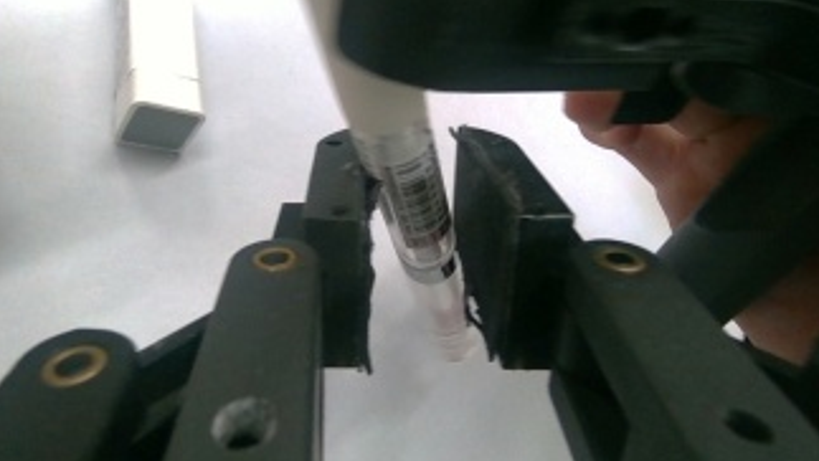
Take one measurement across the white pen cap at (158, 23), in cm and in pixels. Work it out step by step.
Physical size ≈ 2.0 cm
Edges: (122, 24), (193, 23)
Size in the image = √((193 - 122)² + (24 - 23)²) = 71 px
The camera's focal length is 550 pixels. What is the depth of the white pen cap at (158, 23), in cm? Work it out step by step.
Depth = focal length · physical size / size in the image = 550 · 2.0 / 71 = 15.5 cm
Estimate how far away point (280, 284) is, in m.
0.072
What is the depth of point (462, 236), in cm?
10.9
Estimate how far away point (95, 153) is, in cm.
14.6
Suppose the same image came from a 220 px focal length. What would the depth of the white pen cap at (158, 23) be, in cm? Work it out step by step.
Depth = focal length · physical size / size in the image = 220 · 2.0 / 71 = 6.2 cm
